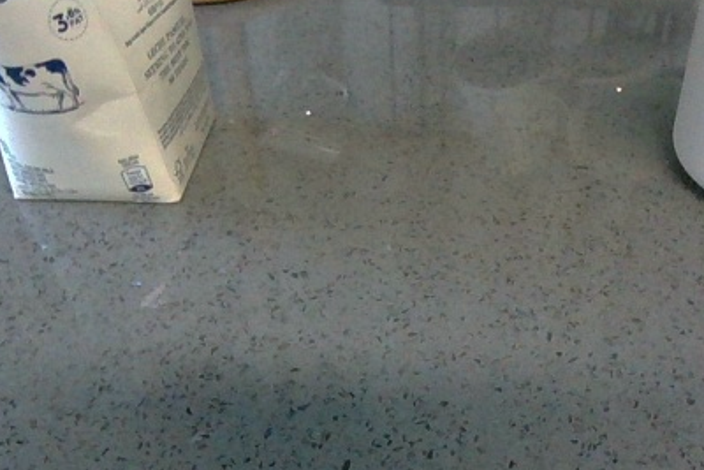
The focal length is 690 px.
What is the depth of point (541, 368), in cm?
22.8
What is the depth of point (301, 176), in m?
0.317
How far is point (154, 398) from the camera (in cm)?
22.0
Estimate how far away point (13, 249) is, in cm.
27.8
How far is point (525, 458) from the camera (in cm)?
20.2
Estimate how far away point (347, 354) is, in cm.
23.3
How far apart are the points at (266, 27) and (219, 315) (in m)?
0.251
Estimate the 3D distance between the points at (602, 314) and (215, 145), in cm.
19.3
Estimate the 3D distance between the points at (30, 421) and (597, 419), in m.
0.176
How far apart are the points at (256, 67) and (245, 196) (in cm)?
12.9
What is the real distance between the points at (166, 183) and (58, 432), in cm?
11.0
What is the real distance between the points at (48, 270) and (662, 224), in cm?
24.8
